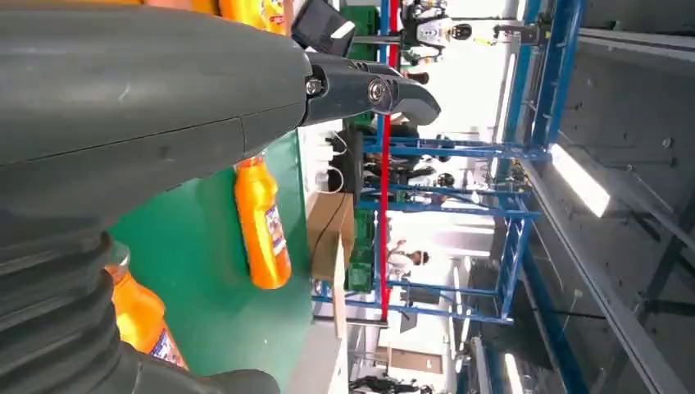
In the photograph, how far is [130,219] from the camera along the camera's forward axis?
1.264ft

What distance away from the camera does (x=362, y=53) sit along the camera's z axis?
221.1 cm

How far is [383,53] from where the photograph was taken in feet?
7.178
